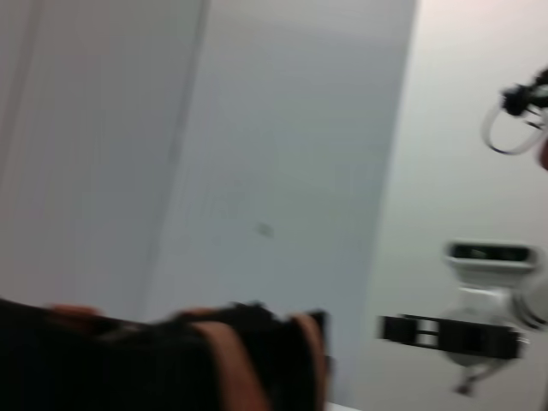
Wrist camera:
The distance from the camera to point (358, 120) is 87.5 cm.
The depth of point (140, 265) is 88.9 cm.
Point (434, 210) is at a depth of 83.4 cm.
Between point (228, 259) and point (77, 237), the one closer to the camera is point (77, 237).
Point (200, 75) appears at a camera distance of 92.8 cm.
